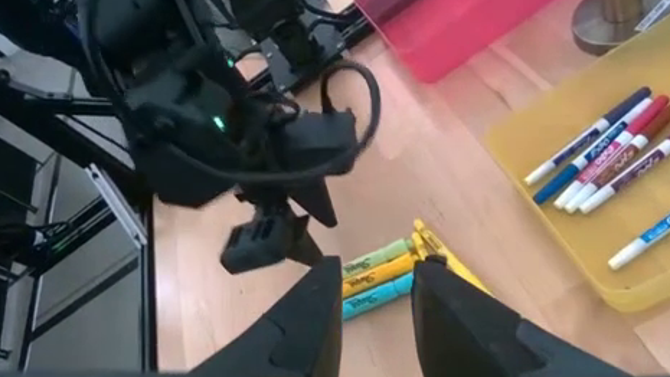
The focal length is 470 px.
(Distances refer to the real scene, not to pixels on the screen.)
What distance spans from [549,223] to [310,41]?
45.3cm

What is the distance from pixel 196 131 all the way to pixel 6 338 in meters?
2.584

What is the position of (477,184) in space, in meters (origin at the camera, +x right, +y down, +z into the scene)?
(0.145, -0.003, 0.474)

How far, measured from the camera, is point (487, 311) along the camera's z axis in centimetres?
7.6

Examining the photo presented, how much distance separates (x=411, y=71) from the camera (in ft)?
2.057

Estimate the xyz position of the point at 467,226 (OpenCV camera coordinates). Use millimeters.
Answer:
(129, 38, 453)

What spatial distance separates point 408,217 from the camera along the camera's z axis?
0.494 meters

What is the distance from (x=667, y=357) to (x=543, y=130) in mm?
215

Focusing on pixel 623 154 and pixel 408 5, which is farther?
pixel 408 5

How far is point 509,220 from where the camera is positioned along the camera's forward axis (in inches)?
17.08

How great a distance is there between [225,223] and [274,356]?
604 mm

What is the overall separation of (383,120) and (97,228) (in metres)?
0.557

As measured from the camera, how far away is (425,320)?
91 mm

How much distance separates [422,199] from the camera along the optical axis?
49.9cm

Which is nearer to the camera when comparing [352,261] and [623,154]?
[623,154]

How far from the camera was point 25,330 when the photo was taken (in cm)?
212.1

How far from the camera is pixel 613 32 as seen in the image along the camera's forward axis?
18.85 inches

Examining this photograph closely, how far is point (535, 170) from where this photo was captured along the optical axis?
44.5cm

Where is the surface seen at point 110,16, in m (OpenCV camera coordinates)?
(-0.144, -0.110, 0.297)

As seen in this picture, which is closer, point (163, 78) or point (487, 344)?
point (487, 344)

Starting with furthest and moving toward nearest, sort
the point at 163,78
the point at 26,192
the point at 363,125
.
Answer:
the point at 26,192, the point at 363,125, the point at 163,78

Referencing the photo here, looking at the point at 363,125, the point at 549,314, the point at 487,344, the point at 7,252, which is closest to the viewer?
the point at 487,344

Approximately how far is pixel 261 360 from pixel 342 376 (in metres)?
0.399
